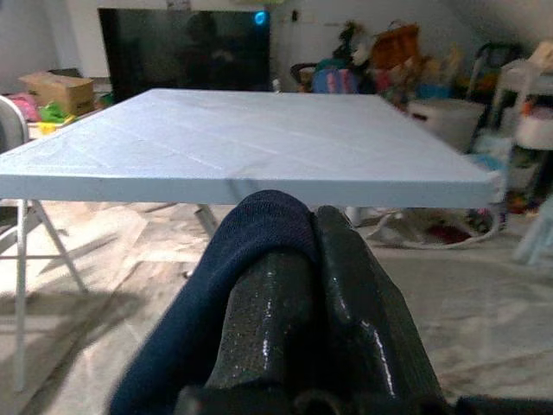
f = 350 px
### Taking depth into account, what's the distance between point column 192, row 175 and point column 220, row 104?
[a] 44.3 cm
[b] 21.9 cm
[a]

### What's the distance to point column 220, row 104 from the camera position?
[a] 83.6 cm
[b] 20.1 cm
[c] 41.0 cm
[a]

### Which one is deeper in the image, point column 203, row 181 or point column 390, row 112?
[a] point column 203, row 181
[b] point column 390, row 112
[b]

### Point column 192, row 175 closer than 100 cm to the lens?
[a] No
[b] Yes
[b]

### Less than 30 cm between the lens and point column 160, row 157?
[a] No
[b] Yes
[a]

